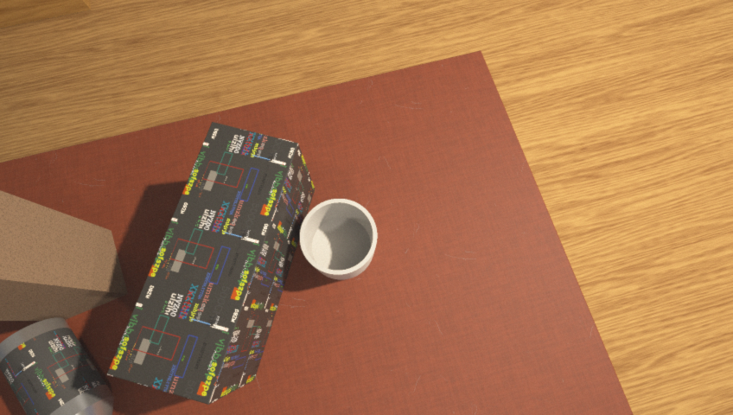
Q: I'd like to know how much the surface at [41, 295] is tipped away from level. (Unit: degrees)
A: Approx. 90 degrees
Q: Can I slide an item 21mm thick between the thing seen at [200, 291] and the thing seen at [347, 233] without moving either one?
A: No
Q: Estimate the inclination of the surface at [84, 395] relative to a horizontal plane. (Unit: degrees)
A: Approx. 53 degrees
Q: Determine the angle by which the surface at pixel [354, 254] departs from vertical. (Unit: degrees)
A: Approx. 90 degrees
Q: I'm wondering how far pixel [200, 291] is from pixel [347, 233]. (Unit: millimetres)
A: Approx. 207mm
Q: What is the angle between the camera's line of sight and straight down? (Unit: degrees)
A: Approx. 16 degrees
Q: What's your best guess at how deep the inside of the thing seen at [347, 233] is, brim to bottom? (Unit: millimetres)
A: Approx. 63mm
